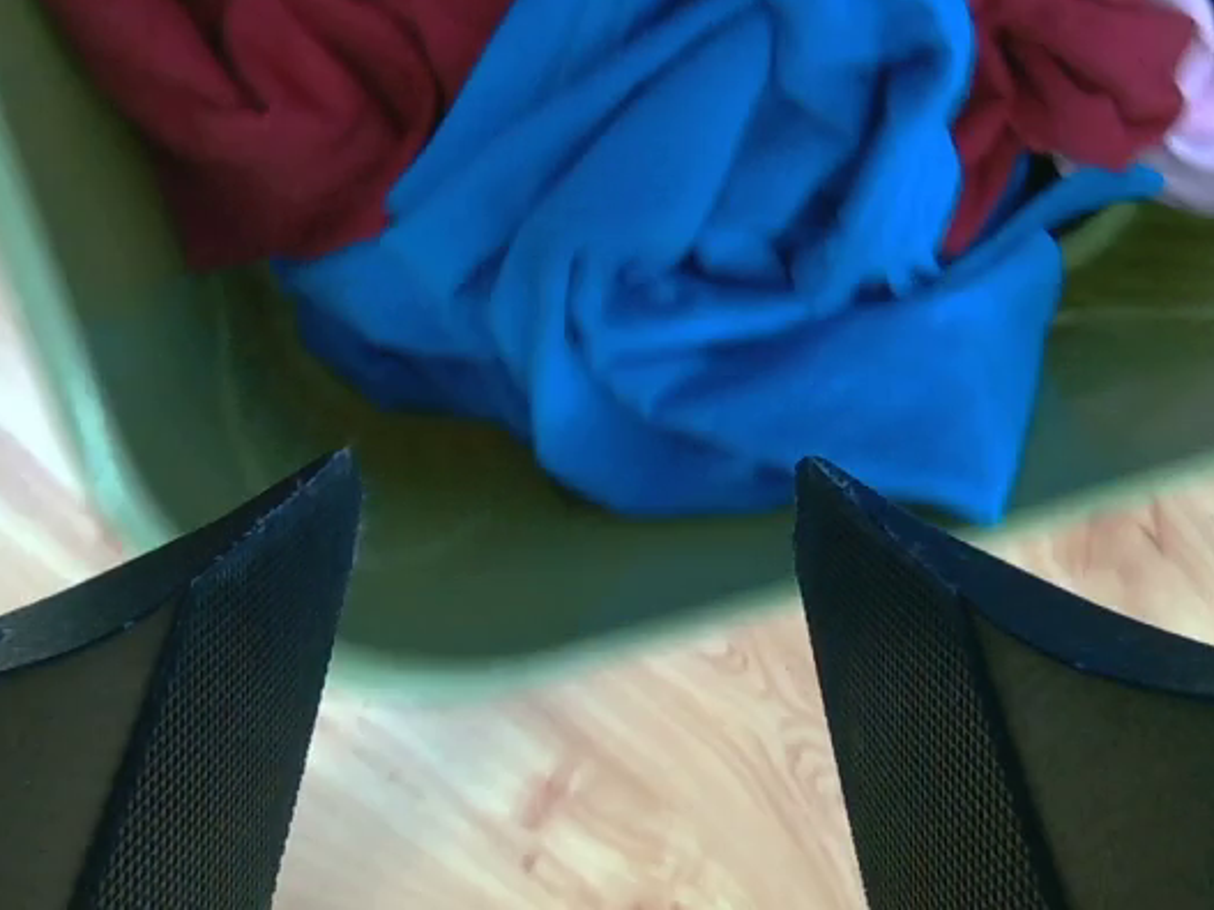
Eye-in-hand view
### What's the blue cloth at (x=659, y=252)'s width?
0.151 m.

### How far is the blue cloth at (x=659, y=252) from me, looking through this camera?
0.193 m.

